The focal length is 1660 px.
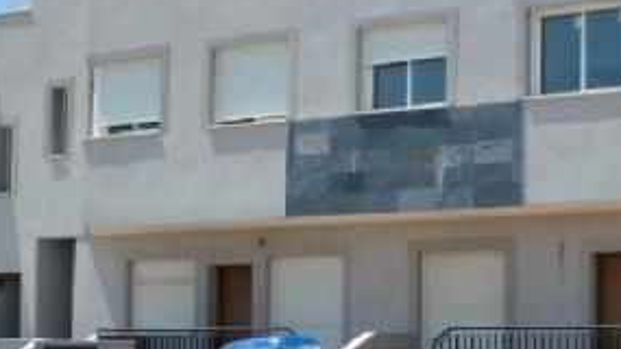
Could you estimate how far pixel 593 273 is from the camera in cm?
2458

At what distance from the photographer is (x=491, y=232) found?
1000 inches

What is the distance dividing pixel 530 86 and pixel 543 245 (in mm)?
2450

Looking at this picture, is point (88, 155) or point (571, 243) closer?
point (571, 243)

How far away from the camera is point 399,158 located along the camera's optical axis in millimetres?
25455

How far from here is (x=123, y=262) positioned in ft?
98.4

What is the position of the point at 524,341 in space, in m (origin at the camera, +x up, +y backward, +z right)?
(-2.49, -24.65, 3.19)

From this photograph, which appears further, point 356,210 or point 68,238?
point 68,238

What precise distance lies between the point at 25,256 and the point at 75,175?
208cm

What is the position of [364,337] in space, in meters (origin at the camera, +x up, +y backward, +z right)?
(-2.46, -25.22, 0.82)

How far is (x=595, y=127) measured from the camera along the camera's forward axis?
23.6m

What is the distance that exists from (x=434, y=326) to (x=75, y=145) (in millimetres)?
8853

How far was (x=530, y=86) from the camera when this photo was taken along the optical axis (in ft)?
80.1

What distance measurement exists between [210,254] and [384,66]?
505 centimetres

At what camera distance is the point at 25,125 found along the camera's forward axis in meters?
32.7

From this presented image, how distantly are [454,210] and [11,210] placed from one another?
36.0 ft

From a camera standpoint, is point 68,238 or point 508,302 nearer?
point 508,302

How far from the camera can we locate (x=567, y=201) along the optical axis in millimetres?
23732

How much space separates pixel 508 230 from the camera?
25.3m

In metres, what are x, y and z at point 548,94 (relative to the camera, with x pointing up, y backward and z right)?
(1.17, -24.24, 3.47)

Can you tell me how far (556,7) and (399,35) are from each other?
279 cm
